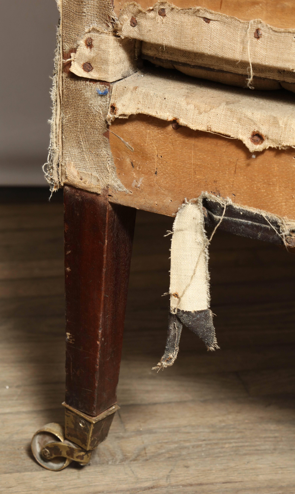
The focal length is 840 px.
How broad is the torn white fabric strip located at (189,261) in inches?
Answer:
roughly 1.2 inches
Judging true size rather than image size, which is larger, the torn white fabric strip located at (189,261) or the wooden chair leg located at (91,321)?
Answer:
the wooden chair leg
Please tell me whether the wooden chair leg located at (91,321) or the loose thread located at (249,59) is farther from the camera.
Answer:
the wooden chair leg
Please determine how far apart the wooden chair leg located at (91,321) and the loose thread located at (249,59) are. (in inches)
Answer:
roughly 12.2 inches
